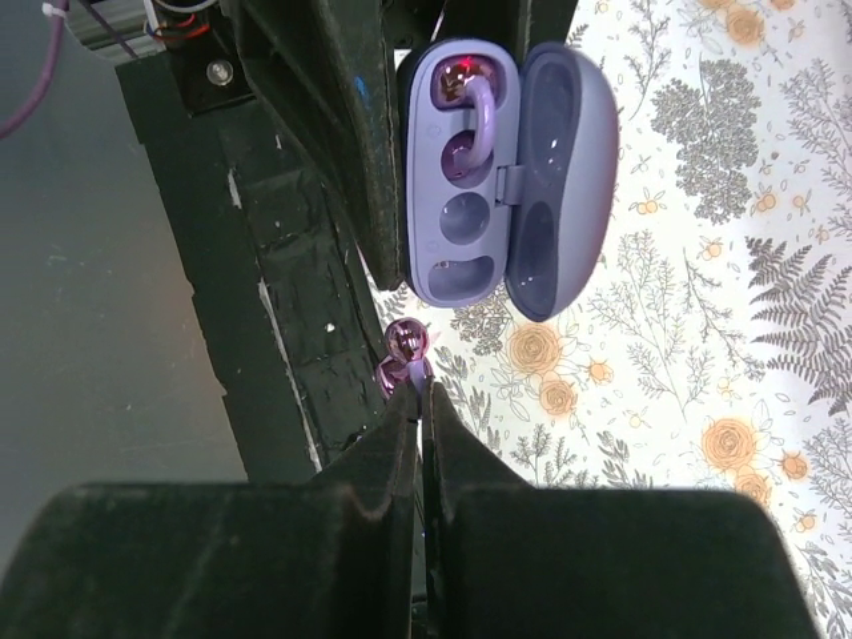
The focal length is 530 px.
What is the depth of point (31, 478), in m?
0.397
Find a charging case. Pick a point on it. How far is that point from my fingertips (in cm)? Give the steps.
Where the fingertips would meet: pixel (421, 392), depth ≈ 14.9 cm
Charging case: pixel (525, 218), depth ≈ 12.7 cm
Forward = object depth - fingertip depth = 12.7 - 14.9 = -2.2 cm
Right of the fingertips ≈ 2.5 cm
Down from the fingertips ≈ -4.5 cm
Distance = √(forward² + right² + down²) = √((-2.2)² + 2.5² + (-4.5)²) = 5.6 cm
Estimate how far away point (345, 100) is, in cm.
11.4
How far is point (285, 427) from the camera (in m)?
0.401
